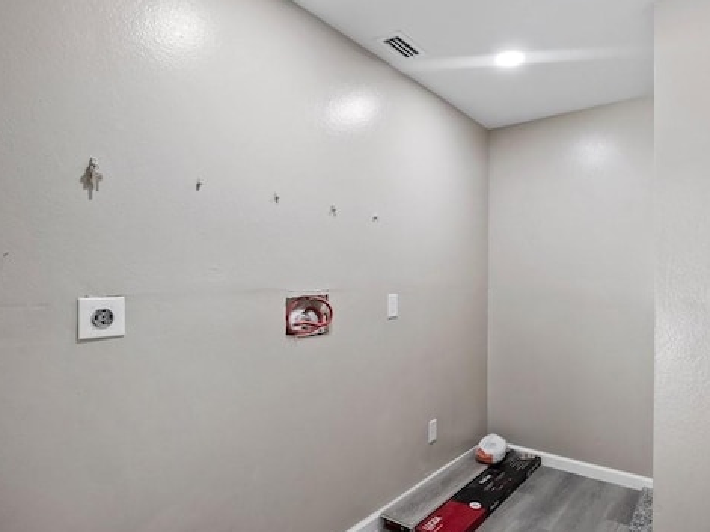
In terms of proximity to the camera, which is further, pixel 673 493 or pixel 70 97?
pixel 673 493

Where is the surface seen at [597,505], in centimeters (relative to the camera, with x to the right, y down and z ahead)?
(141, 139, 241)

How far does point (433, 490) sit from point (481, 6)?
99.3 inches

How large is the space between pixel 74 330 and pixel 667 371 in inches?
81.4

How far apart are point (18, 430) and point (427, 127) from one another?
92.3 inches

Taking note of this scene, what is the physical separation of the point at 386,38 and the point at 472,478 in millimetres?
2566

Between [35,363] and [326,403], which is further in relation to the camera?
[326,403]

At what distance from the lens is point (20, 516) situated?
4.10ft

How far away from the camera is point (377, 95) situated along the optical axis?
2.37 meters

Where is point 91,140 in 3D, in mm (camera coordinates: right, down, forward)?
(-744, -354, 1387)

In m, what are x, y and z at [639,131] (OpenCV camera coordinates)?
(1.79, -0.84, 2.68)

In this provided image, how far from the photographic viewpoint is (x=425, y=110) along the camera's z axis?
2.72 meters

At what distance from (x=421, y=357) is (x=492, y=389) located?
3.26ft

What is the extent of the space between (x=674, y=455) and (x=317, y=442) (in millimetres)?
1477

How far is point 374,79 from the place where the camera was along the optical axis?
2356 mm

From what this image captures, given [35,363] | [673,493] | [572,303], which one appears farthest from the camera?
[572,303]

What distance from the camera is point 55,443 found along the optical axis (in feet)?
4.28

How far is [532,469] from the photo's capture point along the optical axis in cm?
289

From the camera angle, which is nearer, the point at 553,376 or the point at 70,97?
the point at 70,97

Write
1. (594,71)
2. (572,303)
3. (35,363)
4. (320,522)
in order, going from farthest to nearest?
(572,303)
(594,71)
(320,522)
(35,363)

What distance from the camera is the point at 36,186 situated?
4.22 feet

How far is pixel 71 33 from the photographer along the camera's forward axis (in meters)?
1.35

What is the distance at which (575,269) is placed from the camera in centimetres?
291
